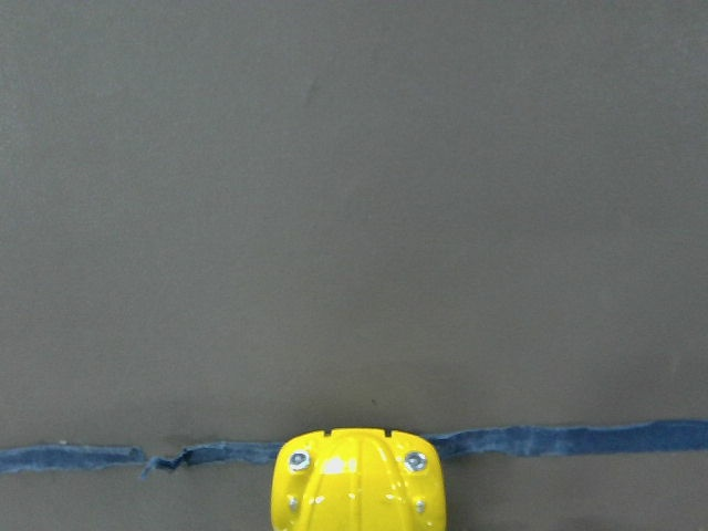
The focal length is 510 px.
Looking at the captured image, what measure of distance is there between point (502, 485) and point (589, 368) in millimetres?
44

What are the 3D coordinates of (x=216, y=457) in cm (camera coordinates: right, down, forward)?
(-4.3, 5.9, 16.0)

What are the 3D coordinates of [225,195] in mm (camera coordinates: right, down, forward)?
(-39, -22, 154)

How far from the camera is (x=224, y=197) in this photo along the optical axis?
15.4cm

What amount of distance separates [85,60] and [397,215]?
0.341 ft

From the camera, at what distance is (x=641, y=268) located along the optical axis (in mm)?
149

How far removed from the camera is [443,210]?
151 mm

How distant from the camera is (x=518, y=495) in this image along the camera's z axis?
156 millimetres

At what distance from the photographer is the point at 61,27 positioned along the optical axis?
0.502 ft

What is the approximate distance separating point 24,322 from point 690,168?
0.204m

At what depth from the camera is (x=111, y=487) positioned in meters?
0.162

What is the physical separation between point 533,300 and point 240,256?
0.289ft

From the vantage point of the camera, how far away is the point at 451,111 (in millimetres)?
149

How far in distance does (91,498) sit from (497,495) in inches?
5.01

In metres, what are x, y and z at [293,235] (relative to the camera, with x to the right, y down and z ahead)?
(-0.018, -0.010, 0.154)

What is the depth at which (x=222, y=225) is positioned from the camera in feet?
0.507

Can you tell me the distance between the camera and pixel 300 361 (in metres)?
0.156

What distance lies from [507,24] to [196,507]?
0.172 m
